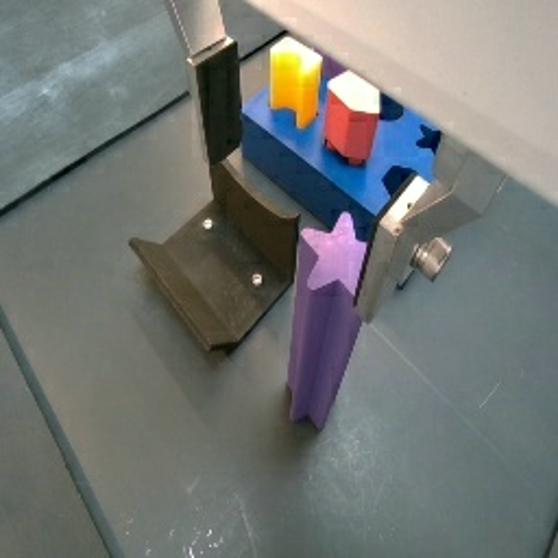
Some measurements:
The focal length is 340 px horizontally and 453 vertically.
Prompt: delta depth the dark fixture @ <219, 262> vs the surface at <330, 452>? [millimeters] A rough figure will do. Tell me briefly.
Response: Estimated 71 millimeters.

Prompt: camera distance: the surface at <20, 20> less than the surface at <275, 373>? Return a boolean.
Response: false

Prompt: In this photo, does the surface at <214, 118> lie less than 100 millimeters from the point the shot was taken from? Return a boolean.
Response: false

Prompt: Which is farther out, the surface at <225, 454> or the surface at <312, 256>? Answer in a sentence.
Response: The surface at <225, 454> is the more distant one.

Prompt: What is the distance between the camera and the surface at <502, 454>? [millimeters] A rough figure will do. Answer in a sentence.
Response: I'd say 273 millimeters.

